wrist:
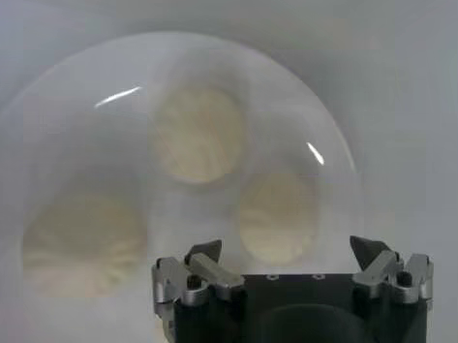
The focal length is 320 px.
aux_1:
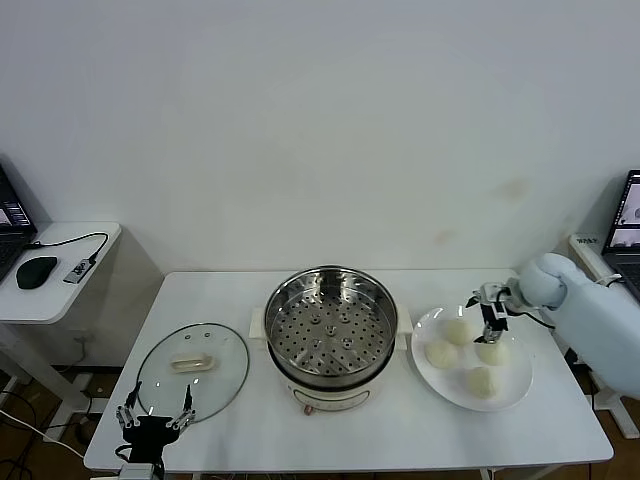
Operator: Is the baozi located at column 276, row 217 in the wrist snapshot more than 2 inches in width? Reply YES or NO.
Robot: YES
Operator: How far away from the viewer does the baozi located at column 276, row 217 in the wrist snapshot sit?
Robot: 11.8 inches
